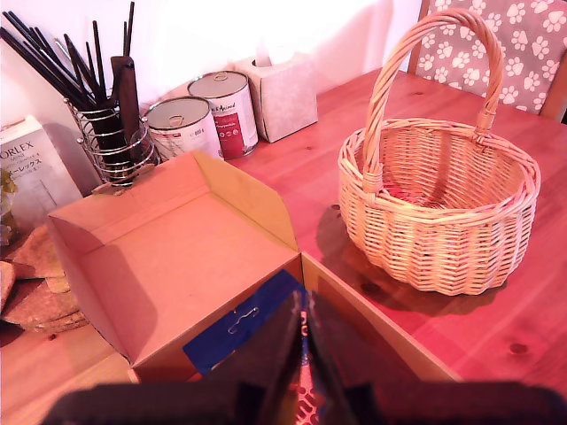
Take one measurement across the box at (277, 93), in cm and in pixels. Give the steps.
Real span ~ 11.4 cm
Edges: (252, 103), (312, 80)
Span in pixels = sqrt((312 - 252)**2 + (103 - 80)**2) = 64 px
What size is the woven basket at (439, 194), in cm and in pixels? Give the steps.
Real span ~ 24.6 cm
Edges: (394, 50), (472, 293)
Span in pixels = sqrt((472 - 394)**2 + (293 - 50)**2) = 255 px
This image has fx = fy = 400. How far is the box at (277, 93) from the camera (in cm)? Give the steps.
Depth = focal length * real span / span in pixels = 400 * 11.4 / 64 = 71.2 cm
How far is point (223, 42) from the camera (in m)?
0.679
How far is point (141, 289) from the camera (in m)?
0.419
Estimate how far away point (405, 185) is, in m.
0.548
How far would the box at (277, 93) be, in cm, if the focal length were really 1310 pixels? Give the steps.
Depth = focal length * real span / span in pixels = 1310 * 11.4 / 64 = 233.3 cm
